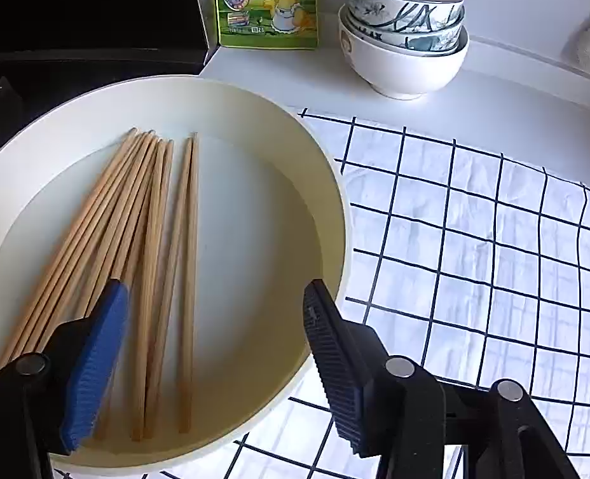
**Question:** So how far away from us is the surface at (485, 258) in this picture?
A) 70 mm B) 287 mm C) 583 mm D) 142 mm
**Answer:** B) 287 mm

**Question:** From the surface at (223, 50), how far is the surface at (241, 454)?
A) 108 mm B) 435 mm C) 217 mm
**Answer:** B) 435 mm

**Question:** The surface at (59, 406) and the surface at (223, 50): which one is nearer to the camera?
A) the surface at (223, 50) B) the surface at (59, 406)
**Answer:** B) the surface at (59, 406)

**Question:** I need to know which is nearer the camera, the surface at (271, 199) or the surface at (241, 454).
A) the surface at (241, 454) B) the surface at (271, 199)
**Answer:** A) the surface at (241, 454)

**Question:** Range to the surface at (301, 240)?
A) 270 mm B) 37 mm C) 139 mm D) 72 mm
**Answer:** A) 270 mm

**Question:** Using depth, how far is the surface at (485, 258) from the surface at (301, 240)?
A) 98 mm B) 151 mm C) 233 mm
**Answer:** B) 151 mm

